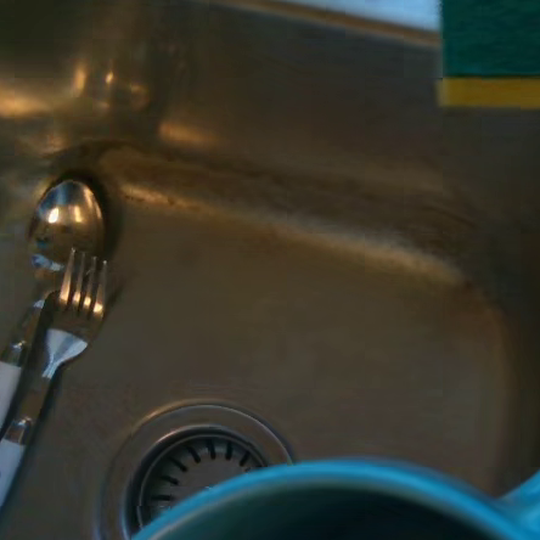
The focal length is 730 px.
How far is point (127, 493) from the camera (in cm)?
41.6
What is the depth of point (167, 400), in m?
0.421
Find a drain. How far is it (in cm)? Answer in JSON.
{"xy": [198, 461], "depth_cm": 42.1}
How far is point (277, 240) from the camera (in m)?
0.433
